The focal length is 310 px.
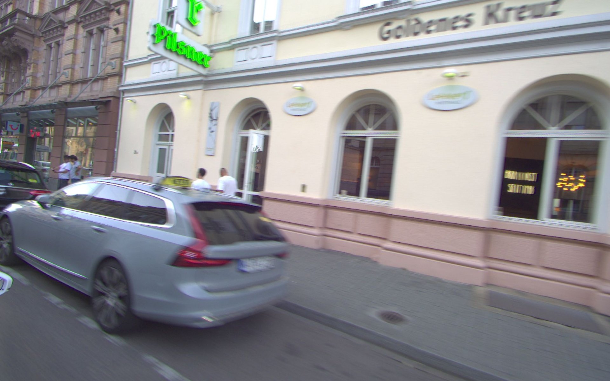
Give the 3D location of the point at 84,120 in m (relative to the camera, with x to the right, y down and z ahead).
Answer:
(-9.64, -3.28, 13.64)

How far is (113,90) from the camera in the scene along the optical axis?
12661mm

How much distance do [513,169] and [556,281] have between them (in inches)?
249

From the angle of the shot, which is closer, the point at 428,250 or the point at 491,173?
the point at 491,173

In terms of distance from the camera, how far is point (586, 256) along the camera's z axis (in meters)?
5.33

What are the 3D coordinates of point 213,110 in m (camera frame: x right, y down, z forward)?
(-2.88, -2.64, 9.76)

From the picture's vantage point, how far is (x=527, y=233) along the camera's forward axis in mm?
5750

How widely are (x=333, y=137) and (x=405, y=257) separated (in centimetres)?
334

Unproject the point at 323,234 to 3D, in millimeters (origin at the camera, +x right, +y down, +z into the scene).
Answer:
(430, 849, 7829)

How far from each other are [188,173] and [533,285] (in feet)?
30.8

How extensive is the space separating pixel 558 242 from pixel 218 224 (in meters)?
5.91

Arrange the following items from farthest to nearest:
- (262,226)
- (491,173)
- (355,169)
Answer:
(355,169), (491,173), (262,226)

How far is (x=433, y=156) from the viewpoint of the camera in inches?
252

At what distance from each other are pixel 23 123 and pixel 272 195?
17.5m

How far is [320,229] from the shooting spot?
791 cm

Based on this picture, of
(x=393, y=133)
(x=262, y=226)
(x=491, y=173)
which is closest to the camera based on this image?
(x=262, y=226)

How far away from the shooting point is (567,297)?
17.7 ft

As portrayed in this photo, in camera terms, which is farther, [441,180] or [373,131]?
[373,131]

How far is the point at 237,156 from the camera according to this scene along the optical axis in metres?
9.84

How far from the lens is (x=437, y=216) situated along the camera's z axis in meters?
6.24

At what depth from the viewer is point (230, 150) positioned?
32.1 ft

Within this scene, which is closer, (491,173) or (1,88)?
(491,173)

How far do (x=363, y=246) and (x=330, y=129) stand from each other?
285 cm
